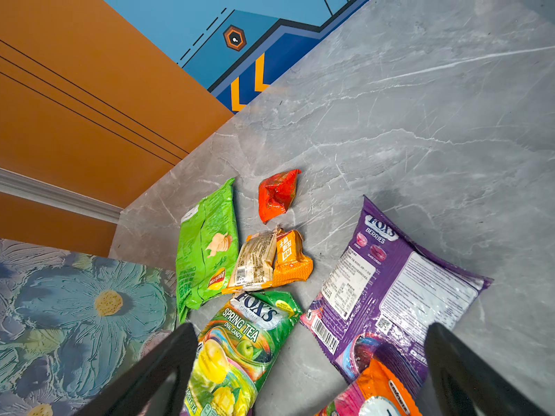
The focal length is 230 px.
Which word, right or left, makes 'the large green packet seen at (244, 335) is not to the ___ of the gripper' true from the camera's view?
right
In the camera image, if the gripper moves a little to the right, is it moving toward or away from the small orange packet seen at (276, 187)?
away from
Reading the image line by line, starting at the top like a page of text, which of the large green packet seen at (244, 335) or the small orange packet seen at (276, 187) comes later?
the large green packet
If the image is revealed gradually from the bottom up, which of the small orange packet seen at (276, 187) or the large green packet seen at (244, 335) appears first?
the large green packet
